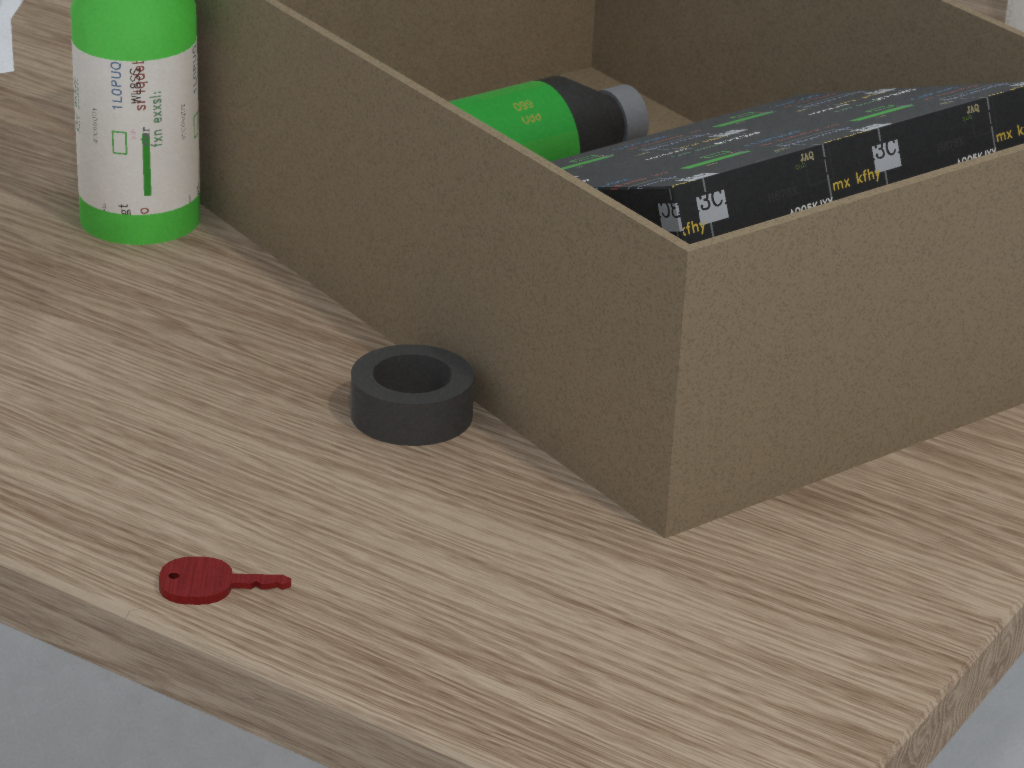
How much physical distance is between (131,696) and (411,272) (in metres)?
0.910

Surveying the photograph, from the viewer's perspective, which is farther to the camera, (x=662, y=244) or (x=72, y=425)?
(x=72, y=425)

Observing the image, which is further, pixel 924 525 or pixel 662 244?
pixel 924 525

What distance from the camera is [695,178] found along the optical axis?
0.988 metres

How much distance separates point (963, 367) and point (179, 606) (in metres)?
0.333

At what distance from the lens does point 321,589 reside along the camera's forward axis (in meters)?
0.944

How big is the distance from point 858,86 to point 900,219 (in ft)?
0.780

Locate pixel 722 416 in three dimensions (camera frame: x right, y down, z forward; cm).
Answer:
(7.8, 1.2, 97.4)

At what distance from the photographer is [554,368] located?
101.4 cm

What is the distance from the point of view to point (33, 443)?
102.6 centimetres

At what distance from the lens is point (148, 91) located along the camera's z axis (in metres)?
1.146

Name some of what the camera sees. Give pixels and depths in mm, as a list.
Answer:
- key [209, 580]: 940 mm

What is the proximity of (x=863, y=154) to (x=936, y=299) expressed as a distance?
0.064 meters

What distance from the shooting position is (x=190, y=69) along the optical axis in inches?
45.60

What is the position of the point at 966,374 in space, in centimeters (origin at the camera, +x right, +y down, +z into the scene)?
(18.3, -0.4, 105.3)

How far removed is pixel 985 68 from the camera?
3.748 feet

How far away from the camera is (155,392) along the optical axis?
1065 mm
